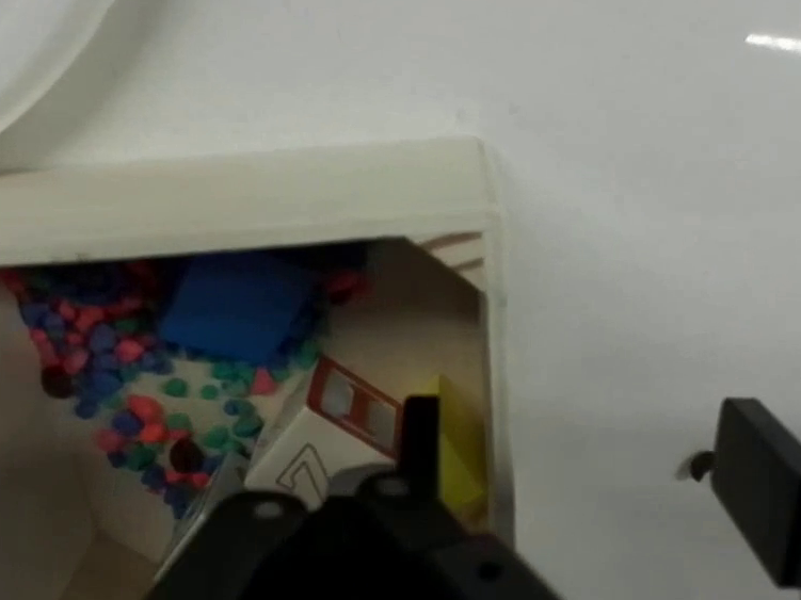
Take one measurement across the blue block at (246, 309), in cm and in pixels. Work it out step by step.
True size ≈ 2.9 cm
Edges: (180, 281), (290, 327)
Size in pixels = √((290 - 180)² + (327 - 281)²) = 119 px
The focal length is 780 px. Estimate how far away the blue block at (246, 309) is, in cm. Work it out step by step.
Depth = focal length × true size / size in pixels = 780 × 2.9 / 119 = 19.0 cm
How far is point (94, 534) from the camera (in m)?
0.250
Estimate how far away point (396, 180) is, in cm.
16.8
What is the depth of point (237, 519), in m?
0.112
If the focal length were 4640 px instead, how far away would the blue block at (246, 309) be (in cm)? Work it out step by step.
Depth = focal length × true size / size in pixels = 4640 × 2.9 / 119 = 113.1 cm
